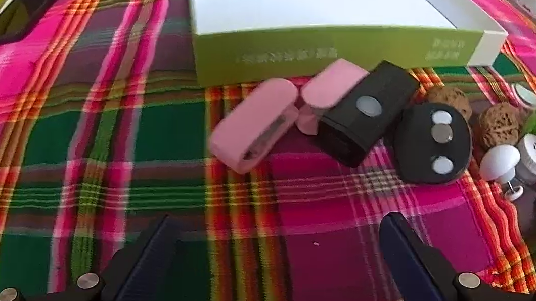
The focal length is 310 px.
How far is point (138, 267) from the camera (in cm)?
7.7
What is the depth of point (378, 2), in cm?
26.2
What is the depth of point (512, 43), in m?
0.257
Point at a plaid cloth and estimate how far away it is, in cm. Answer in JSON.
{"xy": [68, 136], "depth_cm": 14.5}
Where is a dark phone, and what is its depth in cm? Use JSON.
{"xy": [23, 13], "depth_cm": 22.1}
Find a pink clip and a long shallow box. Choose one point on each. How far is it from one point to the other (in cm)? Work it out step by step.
Pink clip: at (245, 136), depth ≈ 12.9 cm
Long shallow box: at (270, 13), depth ≈ 23.0 cm
Difference in the image plane ≈ 9.6 cm
Depth difference = 23.0 − 12.9 = 10.1 cm
Distance = √(difference in the image plane² + depth difference²) = √(9.6² + 10.1²) = 13.9 cm
